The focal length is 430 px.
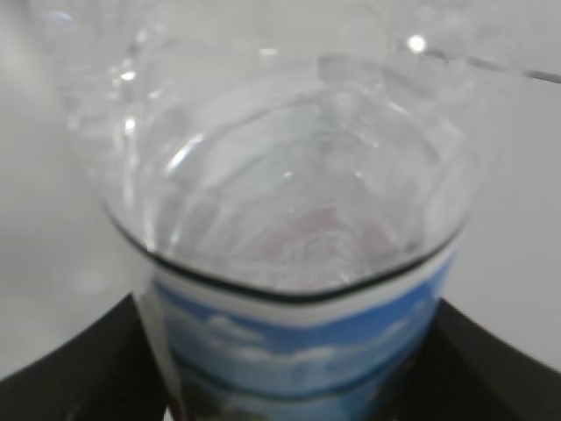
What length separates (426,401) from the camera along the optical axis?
8.0 cm

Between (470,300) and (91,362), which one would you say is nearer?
(91,362)

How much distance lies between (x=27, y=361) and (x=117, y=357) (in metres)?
0.20

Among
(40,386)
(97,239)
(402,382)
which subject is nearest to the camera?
(40,386)

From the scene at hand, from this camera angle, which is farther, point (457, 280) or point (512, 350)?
point (457, 280)

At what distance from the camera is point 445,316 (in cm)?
8.7

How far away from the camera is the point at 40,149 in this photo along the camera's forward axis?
20.0 cm

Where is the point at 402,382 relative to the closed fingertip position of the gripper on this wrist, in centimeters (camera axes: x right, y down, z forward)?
(2.7, 1.4, -2.9)

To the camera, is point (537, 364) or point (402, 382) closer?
point (537, 364)

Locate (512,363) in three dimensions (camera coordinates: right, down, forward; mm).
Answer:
(37, 27, 70)

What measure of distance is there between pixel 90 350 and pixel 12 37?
6.12 inches

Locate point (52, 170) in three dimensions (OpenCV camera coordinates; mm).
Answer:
(-111, -12, 209)

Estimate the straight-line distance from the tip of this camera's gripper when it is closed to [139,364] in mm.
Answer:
48

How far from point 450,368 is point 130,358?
0.175 feet

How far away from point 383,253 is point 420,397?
167 millimetres

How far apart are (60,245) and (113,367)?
0.584 ft

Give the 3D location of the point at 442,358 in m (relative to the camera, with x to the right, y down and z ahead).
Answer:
(0.027, 0.028, 0.073)

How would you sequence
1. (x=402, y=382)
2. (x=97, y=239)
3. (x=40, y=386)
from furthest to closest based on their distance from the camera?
(x=97, y=239) > (x=402, y=382) > (x=40, y=386)

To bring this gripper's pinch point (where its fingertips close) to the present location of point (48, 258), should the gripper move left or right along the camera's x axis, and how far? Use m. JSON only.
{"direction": "left", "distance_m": 0.118}

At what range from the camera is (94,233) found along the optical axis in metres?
0.24

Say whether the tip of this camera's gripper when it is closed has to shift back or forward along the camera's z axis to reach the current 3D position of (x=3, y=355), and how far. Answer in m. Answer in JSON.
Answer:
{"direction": "forward", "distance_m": 0.094}

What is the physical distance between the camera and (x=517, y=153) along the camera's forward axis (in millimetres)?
305

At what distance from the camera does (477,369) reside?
0.07m

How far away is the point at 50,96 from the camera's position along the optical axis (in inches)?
7.80

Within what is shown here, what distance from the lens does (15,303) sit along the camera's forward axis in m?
0.21

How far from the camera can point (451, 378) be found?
2.68 inches

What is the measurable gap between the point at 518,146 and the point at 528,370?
27.9cm
